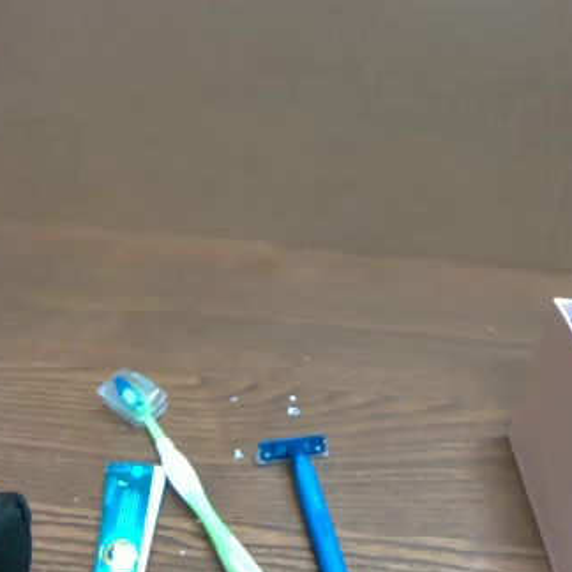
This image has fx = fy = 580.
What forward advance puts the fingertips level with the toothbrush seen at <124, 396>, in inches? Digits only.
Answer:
8.7
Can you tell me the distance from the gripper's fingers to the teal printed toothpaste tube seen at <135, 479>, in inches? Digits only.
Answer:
9.2
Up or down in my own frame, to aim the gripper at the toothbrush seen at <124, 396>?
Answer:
down
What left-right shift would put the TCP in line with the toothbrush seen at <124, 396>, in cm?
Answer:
left by 11.7
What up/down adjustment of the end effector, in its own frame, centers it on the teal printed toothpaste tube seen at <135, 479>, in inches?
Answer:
down by 5.4
